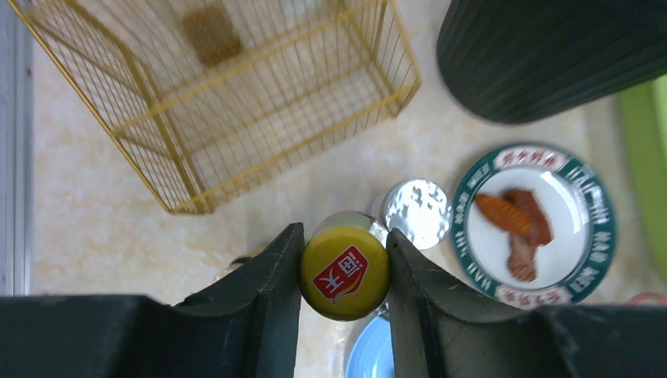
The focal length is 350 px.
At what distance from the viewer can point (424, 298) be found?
7.7 cm

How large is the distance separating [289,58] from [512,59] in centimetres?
26.3

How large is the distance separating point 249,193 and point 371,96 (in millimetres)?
194

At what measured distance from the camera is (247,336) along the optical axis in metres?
0.065

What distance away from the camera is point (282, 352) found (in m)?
0.097

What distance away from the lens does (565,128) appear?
43.5 cm

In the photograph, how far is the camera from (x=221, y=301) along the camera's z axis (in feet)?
0.239

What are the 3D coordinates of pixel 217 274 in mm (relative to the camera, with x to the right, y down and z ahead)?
(-132, 98, 405)

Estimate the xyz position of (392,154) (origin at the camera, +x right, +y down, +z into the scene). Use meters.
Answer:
(0.074, -0.043, 0.435)

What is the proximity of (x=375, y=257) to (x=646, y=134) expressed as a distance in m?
0.437

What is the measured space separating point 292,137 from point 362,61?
0.427 ft

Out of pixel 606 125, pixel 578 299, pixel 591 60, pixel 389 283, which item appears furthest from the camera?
pixel 606 125

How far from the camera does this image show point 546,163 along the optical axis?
41.8 cm

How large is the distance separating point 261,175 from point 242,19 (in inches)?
7.96

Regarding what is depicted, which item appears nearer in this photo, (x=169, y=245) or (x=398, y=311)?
(x=398, y=311)

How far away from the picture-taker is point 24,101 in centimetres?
46.7

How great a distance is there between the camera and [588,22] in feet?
0.700

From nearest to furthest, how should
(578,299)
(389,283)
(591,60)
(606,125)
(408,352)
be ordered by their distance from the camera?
(408,352)
(389,283)
(591,60)
(578,299)
(606,125)

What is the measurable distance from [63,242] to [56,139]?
0.127 m

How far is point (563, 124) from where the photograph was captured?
0.436m

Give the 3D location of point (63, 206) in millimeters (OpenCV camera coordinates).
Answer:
(-329, 21, 433)

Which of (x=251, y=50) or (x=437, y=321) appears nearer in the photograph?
(x=437, y=321)

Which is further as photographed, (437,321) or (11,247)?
(11,247)
